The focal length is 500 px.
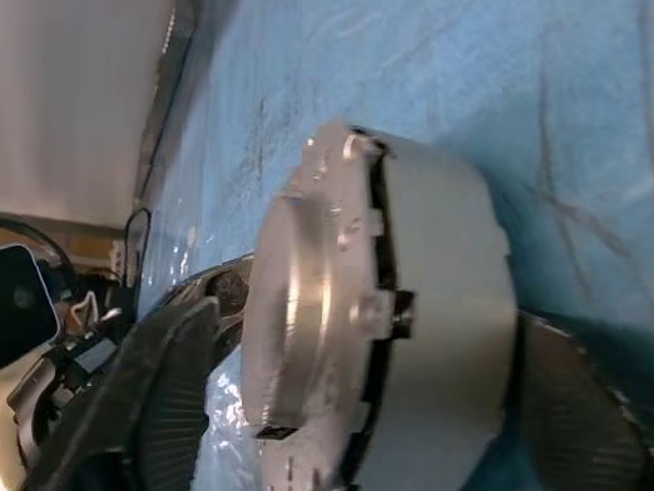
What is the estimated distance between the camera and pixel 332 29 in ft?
0.71

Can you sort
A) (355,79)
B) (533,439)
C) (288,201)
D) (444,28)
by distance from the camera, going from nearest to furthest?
1. (533,439)
2. (288,201)
3. (444,28)
4. (355,79)

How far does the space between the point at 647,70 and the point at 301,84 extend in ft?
0.56

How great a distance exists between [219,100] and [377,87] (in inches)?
10.70

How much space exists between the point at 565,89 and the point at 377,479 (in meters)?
0.09

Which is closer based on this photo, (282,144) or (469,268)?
(469,268)

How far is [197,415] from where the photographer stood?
0.08 meters

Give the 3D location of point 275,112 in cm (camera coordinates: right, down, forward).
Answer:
(-2.8, -7.2, 27.2)

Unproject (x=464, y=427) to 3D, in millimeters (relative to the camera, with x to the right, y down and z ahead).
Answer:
(24, 32, 87)

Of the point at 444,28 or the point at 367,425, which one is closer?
the point at 367,425

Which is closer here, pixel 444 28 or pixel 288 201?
pixel 288 201

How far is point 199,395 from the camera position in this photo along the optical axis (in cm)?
8.4

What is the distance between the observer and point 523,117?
0.11 m

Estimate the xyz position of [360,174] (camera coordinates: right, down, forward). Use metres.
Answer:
(0.006, -0.013, 0.094)

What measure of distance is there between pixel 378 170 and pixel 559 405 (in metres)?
0.05

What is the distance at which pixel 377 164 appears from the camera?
0.10 metres

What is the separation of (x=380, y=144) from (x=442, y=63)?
0.06m

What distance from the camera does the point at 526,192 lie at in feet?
0.36

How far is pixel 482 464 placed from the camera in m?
0.10

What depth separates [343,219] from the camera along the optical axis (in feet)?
0.31

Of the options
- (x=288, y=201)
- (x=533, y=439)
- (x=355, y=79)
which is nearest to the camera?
(x=533, y=439)

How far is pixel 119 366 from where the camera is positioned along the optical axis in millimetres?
71

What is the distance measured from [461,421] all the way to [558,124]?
0.06 m
